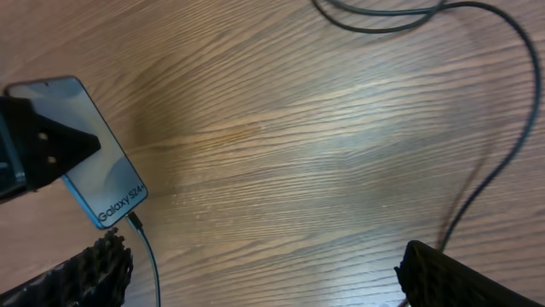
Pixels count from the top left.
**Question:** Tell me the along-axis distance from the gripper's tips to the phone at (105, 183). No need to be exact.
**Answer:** 18 cm.

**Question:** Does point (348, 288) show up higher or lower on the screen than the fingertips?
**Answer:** Lower.

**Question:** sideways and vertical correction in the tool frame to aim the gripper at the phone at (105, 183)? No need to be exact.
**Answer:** Left by 18 cm, down by 8 cm.

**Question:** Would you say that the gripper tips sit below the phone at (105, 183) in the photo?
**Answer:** Yes.

